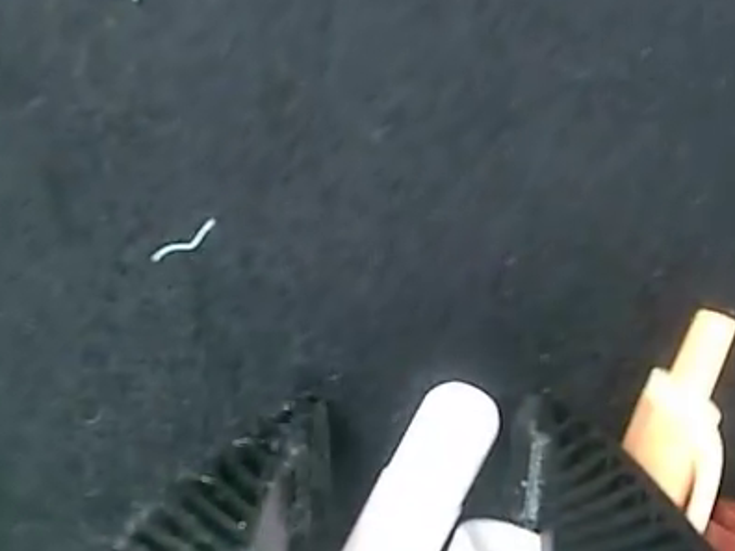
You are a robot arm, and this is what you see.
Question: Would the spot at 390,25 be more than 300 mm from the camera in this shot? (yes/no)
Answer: No.

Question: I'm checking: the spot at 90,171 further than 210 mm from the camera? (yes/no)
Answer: No.

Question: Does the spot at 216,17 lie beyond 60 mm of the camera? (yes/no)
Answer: Yes.

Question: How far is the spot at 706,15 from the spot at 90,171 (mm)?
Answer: ~81 mm

